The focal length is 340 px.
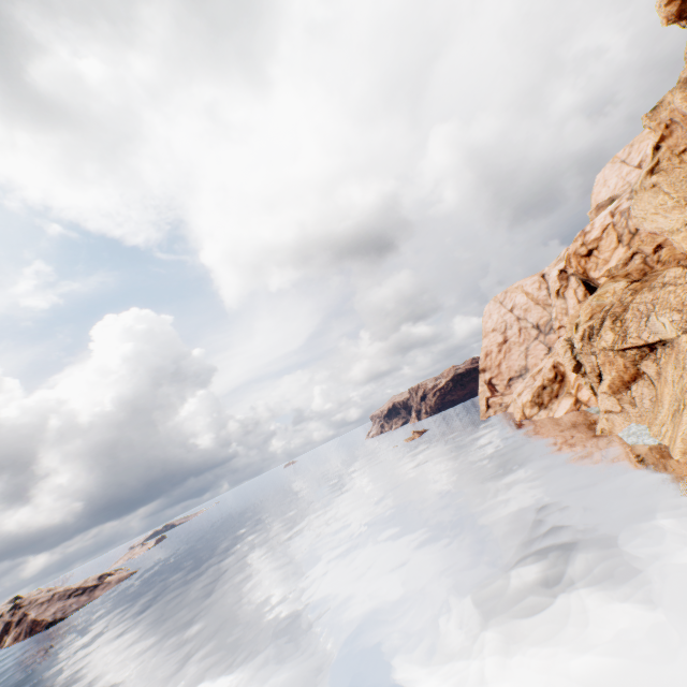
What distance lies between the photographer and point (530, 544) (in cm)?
2603

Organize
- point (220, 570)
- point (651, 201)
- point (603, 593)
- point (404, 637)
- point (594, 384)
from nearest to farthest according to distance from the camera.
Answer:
point (603, 593) → point (404, 637) → point (651, 201) → point (594, 384) → point (220, 570)

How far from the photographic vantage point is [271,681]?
81.8ft

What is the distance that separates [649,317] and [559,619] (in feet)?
110

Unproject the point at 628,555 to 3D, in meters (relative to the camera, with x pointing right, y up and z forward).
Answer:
(16.94, -12.60, 20.42)

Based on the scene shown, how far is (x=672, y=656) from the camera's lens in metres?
14.1

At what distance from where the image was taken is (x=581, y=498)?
29.0m

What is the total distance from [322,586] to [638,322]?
1761 inches

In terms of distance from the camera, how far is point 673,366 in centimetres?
3250

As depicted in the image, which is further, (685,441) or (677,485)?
(685,441)

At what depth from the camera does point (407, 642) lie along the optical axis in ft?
72.6

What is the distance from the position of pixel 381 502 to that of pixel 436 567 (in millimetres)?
28004

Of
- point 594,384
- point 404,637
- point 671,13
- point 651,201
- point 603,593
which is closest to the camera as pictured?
point 603,593

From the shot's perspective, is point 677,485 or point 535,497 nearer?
point 677,485

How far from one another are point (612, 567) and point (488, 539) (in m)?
10.7

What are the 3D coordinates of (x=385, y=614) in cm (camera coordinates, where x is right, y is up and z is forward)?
(323, -2063, 2614)

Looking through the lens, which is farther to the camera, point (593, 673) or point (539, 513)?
point (539, 513)

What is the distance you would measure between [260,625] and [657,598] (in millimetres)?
33305

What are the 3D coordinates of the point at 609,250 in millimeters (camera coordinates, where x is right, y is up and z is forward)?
(42418, 14825, 54844)

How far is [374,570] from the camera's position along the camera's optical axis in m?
34.2

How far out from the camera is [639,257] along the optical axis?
45.0 m

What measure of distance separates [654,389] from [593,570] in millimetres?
24917

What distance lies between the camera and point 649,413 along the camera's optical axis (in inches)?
1394
